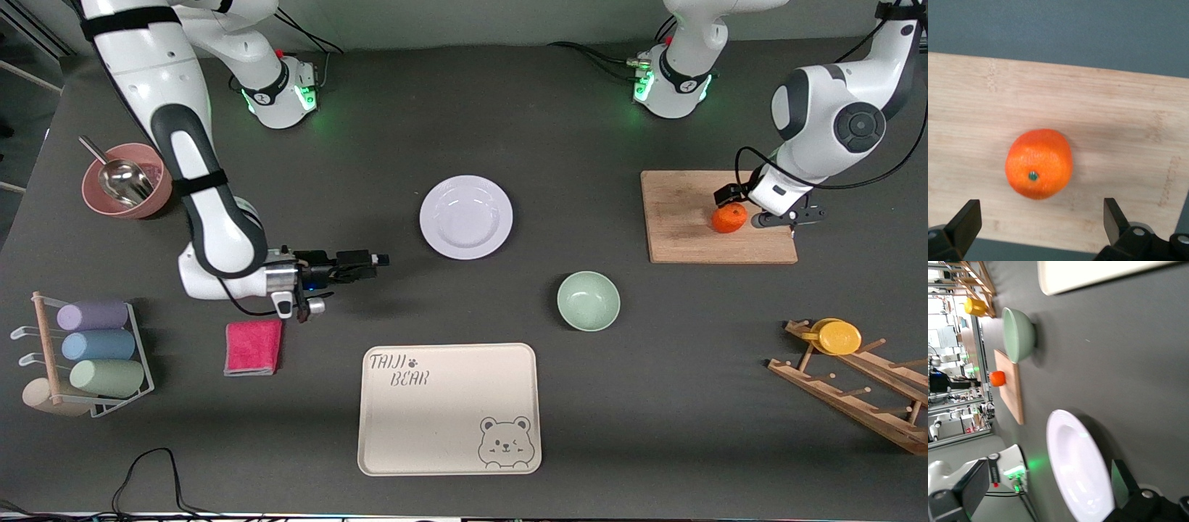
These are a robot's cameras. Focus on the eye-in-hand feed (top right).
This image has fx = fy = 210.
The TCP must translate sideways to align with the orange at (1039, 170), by 0.5 cm to the left.
